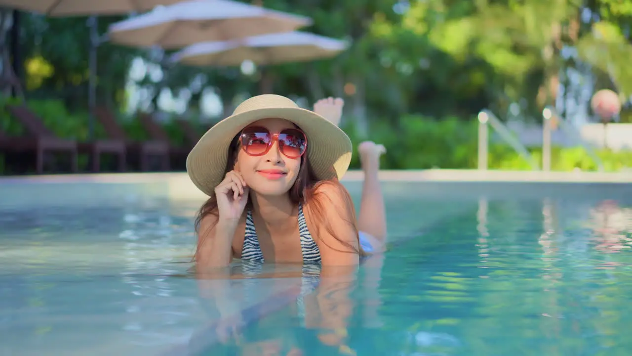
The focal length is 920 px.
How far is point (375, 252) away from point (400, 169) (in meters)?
15.3

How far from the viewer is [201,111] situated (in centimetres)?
3466

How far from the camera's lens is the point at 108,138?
16875mm

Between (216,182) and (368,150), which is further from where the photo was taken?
(368,150)

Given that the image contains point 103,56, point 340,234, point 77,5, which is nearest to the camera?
point 340,234

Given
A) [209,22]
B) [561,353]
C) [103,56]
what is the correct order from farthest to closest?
[103,56]
[209,22]
[561,353]

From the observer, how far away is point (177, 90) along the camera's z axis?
34.6m

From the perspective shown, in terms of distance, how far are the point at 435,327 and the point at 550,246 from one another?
9.93 feet

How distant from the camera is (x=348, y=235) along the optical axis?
13.9 ft

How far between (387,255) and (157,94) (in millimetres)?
26831

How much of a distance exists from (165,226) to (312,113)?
12.2ft

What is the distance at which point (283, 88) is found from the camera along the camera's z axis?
33.0 m

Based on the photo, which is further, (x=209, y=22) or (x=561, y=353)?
(x=209, y=22)

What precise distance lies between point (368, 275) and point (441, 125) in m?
16.8

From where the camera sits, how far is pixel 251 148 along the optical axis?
12.9ft

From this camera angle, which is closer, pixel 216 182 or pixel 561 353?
pixel 561 353

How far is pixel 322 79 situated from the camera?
31359mm

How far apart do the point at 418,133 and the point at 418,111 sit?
18.1 meters

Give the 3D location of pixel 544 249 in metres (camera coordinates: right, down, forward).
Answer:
(1.41, 0.44, 5.68)

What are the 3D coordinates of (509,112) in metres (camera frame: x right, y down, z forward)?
(9.51, -3.19, 45.44)

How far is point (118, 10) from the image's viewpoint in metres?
13.6

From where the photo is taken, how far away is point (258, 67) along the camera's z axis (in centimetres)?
2667

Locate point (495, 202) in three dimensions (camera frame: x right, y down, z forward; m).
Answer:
(2.10, 0.29, 10.81)
